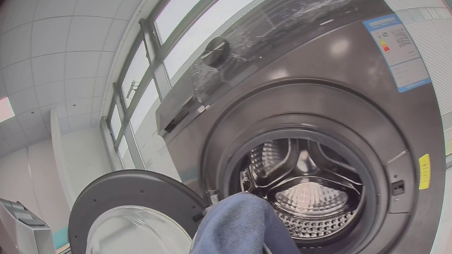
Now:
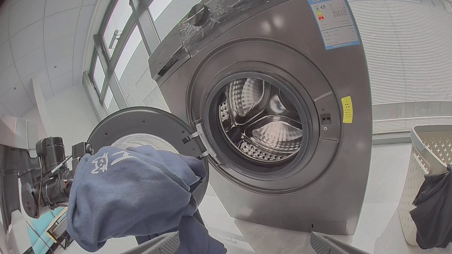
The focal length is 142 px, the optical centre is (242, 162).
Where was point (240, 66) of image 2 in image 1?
[277, 121]
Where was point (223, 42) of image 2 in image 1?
[251, 87]
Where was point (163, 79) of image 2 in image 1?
[171, 136]
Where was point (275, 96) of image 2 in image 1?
[304, 151]
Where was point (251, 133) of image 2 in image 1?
[275, 196]
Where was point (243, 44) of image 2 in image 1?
[281, 89]
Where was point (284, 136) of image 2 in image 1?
[318, 198]
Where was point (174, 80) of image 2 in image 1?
[184, 138]
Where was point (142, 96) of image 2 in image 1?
[154, 149]
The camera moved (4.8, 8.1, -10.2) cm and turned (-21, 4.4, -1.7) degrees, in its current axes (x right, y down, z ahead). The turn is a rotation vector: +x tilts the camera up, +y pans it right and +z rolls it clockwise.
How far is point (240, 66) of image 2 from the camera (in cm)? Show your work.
Same point in image 1: (277, 121)
Lens distortion: too large to triangulate
Depth ≈ 28.9 cm
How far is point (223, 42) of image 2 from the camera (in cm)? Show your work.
Same point in image 1: (251, 87)
Lens distortion: too large to triangulate
Depth ≈ 26.0 cm
